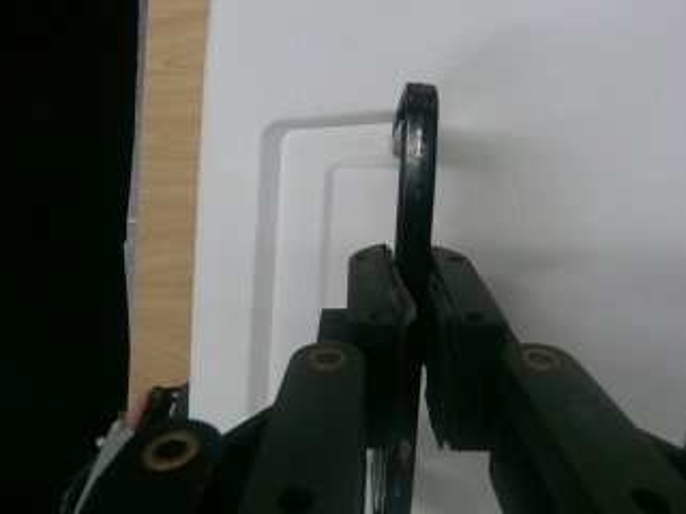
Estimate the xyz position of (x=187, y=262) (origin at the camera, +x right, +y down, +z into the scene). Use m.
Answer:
(-0.128, 0.005, 0.393)

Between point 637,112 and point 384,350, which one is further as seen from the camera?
point 637,112

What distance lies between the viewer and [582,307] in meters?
0.110

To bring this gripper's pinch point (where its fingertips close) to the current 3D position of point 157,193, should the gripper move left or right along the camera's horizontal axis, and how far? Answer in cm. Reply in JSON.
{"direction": "left", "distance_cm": 17.5}

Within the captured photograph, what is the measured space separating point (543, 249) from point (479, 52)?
53 millimetres

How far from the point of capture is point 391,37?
135 millimetres

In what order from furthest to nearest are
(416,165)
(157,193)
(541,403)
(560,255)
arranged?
(157,193), (560,255), (416,165), (541,403)

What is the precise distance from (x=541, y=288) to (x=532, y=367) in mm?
52

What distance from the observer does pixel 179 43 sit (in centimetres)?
40.4

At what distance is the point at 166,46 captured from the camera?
0.414m

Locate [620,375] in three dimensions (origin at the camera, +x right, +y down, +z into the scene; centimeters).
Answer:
(6.5, 2.8, 10.5)

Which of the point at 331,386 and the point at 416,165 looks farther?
the point at 416,165

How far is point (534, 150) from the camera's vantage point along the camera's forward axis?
112 mm

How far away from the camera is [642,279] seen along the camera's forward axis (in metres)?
0.101

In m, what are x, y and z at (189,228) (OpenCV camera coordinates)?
(-0.126, -0.024, 0.391)

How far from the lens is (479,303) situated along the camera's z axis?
79 mm

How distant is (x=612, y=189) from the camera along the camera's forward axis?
10.3 centimetres

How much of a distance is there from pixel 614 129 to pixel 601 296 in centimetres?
3.8

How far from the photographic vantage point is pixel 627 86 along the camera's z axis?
0.098 m

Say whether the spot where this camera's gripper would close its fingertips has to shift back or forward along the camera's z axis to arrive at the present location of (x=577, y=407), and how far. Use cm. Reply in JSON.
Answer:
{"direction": "back", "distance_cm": 5.3}

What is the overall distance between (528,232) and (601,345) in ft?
0.105

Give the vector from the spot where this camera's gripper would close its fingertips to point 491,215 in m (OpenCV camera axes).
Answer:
(0.025, -0.020, 0.009)

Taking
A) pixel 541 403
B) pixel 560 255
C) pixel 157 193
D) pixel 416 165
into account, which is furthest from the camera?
pixel 157 193

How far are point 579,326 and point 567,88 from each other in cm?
5.7

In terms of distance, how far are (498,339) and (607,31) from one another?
0.075 metres

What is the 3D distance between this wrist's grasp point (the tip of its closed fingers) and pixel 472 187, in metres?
0.035

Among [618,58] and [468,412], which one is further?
[618,58]
